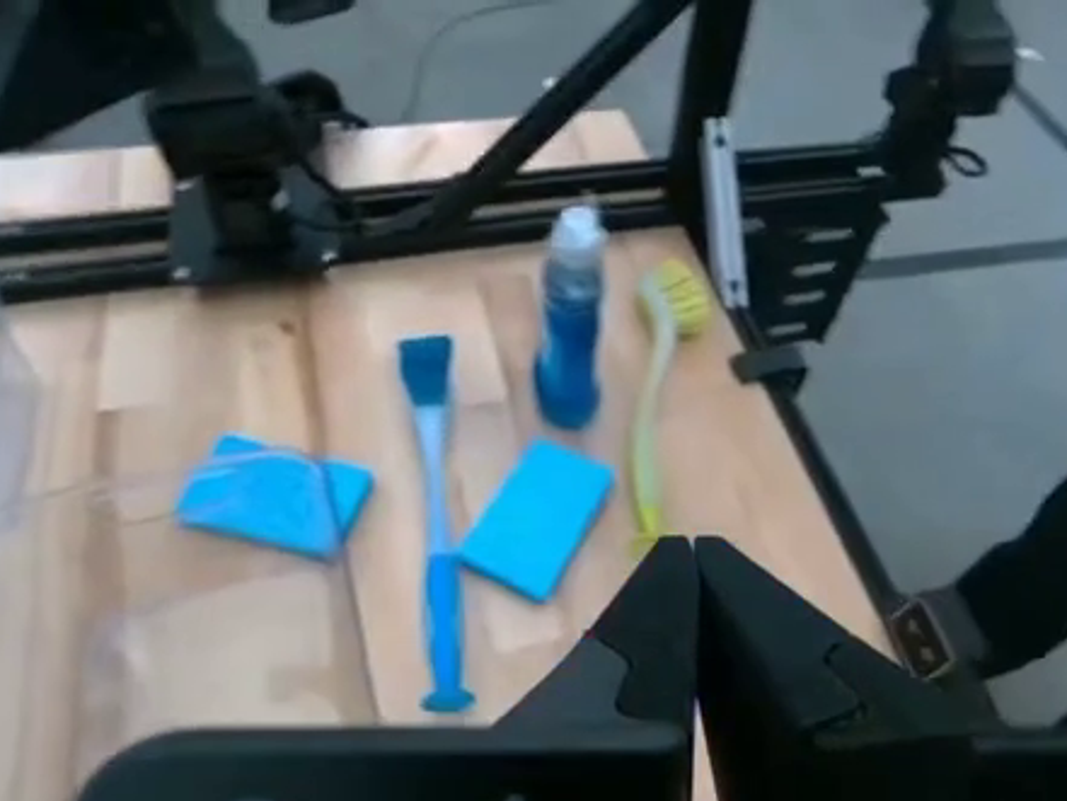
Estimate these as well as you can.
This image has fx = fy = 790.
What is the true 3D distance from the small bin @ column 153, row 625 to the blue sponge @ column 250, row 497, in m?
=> approximately 0.091 m
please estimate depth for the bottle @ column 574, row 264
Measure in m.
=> approximately 0.465 m
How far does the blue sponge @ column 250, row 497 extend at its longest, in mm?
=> approximately 111 mm
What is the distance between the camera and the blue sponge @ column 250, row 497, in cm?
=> approximately 49.5 cm
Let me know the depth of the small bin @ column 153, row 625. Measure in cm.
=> approximately 45.4 cm
